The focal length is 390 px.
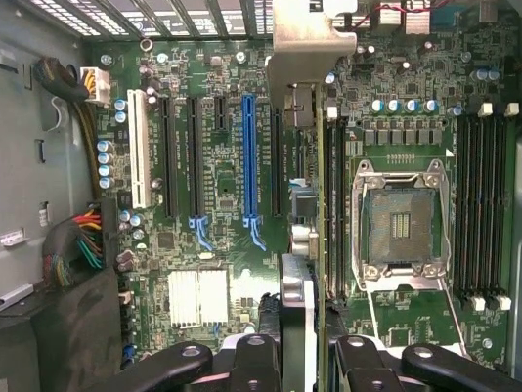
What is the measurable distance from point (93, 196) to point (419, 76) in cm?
26.5

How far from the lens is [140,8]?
230mm

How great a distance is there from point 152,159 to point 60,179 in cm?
6.4

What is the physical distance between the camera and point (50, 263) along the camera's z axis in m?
0.234

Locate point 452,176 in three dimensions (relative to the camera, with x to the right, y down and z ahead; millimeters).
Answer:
(150, -15, 292)

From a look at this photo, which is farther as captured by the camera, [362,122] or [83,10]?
[362,122]

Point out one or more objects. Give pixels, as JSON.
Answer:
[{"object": "gpu", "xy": [297, 297]}]

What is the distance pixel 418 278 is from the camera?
0.292 metres

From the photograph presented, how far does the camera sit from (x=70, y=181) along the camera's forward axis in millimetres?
272

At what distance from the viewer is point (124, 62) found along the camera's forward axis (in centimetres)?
29.0

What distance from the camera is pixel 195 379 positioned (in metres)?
0.097

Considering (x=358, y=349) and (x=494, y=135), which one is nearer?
(x=358, y=349)

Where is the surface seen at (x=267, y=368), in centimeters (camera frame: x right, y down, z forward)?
(0.2, 4.3, 9.5)

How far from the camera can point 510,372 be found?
30.1 cm

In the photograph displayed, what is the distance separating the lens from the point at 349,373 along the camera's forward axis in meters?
0.093

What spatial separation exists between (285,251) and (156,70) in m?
0.169

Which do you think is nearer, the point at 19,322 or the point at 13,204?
the point at 19,322

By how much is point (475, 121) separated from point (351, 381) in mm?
258
